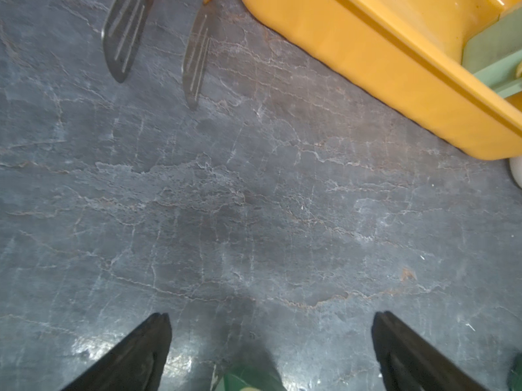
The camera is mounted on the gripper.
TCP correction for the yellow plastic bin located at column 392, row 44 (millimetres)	right by 81; up by 108
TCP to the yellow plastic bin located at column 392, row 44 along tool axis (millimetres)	108
